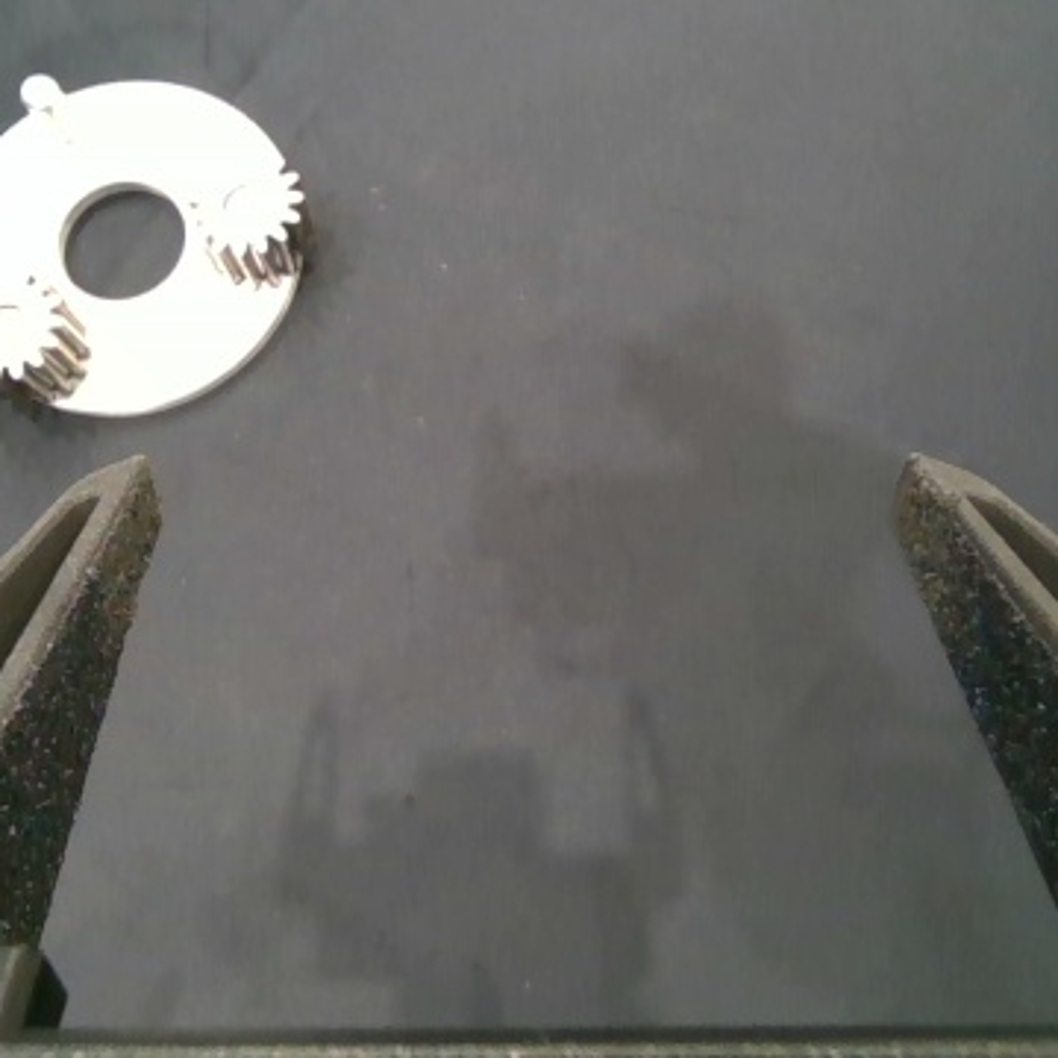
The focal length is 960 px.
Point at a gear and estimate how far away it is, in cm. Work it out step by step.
Location: (16, 339)
Edge pixels: (1, 300), (41, 401)
Span in the image = √((41 − 1)² + (401 − 300)²) = 109 px
True span ≈ 3.7 cm
Distance from the camera = focal length × true span / span in the image = 960 × 3.7 / 109 = 32.6 cm
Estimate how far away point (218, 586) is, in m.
0.339
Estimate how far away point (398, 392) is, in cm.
35.2
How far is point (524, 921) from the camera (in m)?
0.311
